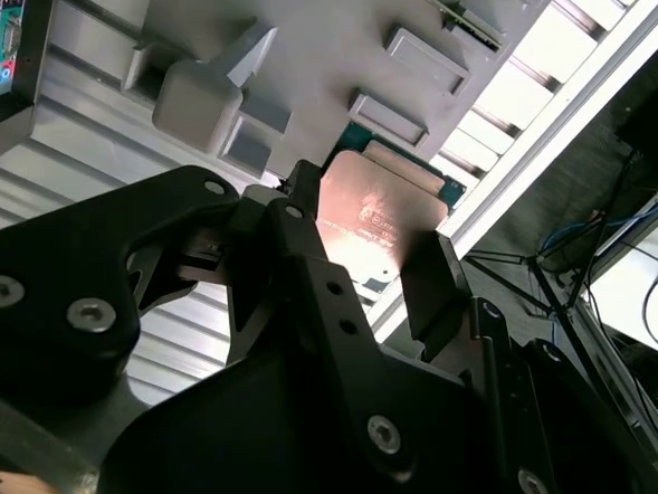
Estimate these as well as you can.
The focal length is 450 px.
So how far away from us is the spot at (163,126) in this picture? 182 mm
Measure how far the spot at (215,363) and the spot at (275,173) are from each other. 245 mm
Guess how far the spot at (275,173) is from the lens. 349 mm
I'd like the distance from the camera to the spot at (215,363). 487 mm
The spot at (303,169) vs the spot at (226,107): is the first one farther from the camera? nope
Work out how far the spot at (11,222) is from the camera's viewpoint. 391 mm
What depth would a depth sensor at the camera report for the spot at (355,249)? 153 mm
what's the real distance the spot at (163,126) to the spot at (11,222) 298 mm
